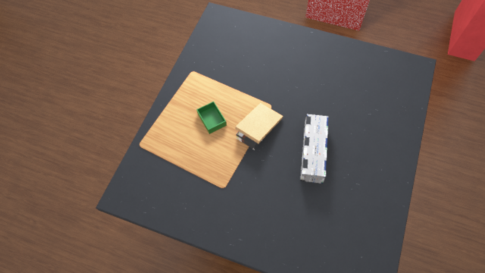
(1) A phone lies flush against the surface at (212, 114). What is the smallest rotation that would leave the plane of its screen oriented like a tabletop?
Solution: 0°
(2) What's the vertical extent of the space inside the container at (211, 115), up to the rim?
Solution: 2.5 cm
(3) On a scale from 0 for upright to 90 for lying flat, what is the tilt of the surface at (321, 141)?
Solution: 90°
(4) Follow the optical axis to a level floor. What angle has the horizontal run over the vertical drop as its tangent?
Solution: 27°
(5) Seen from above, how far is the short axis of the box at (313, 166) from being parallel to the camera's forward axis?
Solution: 82°
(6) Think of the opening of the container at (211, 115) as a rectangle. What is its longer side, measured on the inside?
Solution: 7.3 cm
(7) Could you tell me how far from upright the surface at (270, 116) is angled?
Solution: 73°
